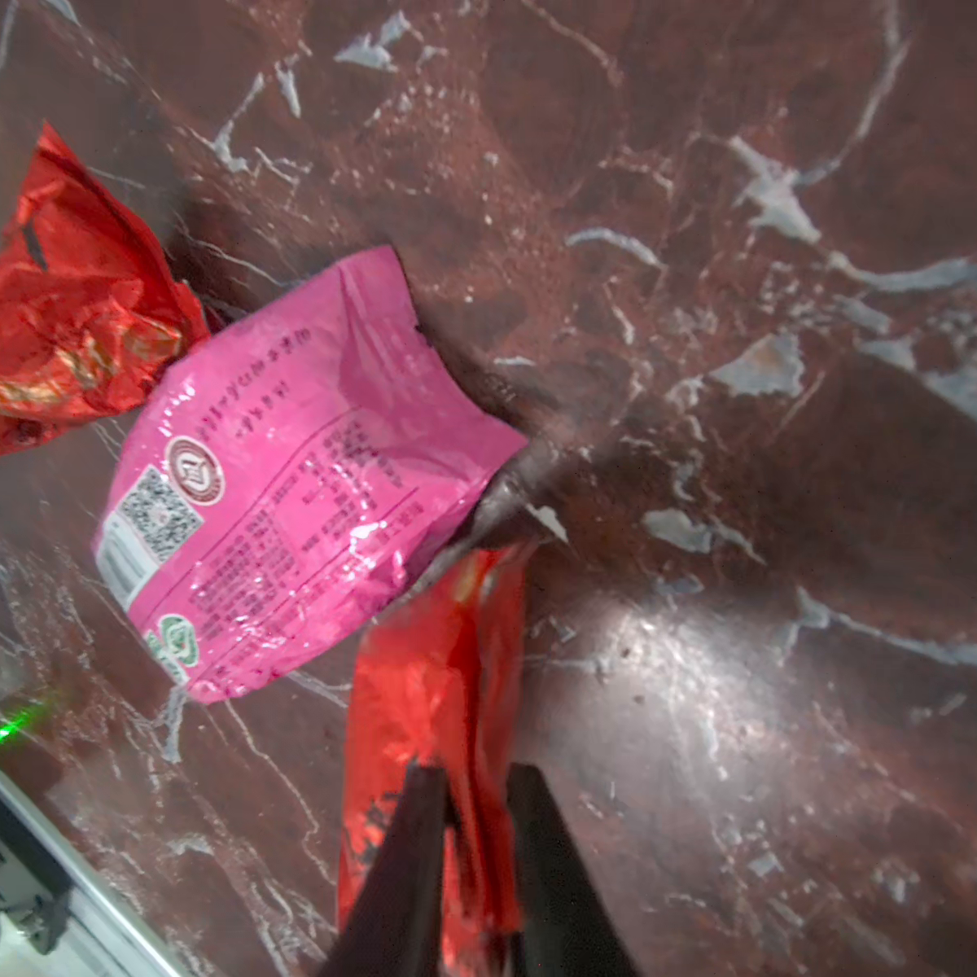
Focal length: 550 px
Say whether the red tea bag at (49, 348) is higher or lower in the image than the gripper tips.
higher
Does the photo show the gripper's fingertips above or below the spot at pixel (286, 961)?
above
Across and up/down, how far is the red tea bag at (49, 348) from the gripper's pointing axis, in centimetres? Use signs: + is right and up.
(-10.5, 5.5)
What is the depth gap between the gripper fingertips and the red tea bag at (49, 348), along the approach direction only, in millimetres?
70
